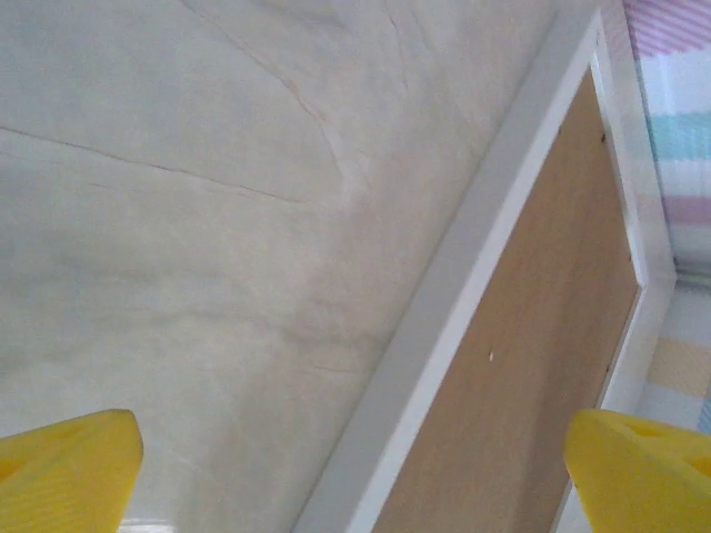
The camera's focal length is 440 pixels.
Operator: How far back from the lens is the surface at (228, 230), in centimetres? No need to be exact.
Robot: 15 centimetres
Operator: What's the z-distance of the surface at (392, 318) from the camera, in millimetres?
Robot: 216 millimetres
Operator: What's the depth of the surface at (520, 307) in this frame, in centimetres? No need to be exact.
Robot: 31 centimetres
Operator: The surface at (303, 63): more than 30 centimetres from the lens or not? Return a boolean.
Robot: False
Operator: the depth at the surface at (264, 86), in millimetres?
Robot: 146 millimetres
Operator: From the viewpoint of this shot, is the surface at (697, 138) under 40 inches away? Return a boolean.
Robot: True
